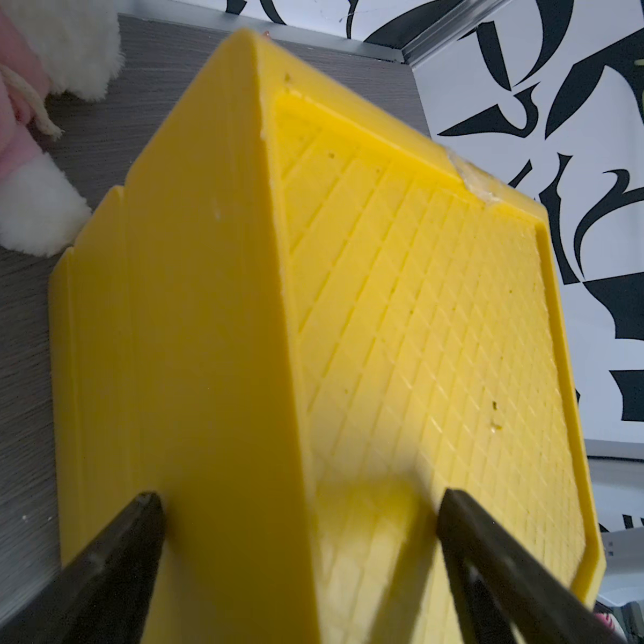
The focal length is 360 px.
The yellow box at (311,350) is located two inches from the end effector's fingertips.
